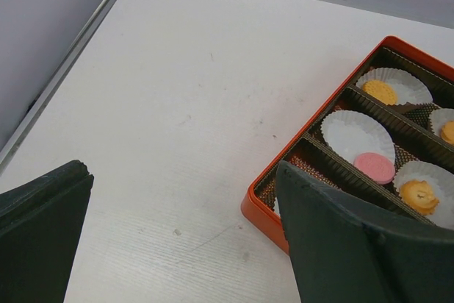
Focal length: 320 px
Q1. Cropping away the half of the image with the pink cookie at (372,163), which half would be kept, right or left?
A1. Left.

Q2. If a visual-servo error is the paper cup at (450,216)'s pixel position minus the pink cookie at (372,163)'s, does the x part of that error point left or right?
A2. Right.

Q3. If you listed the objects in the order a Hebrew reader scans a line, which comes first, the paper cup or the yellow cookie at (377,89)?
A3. The paper cup.

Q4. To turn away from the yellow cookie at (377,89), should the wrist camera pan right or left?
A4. Left.

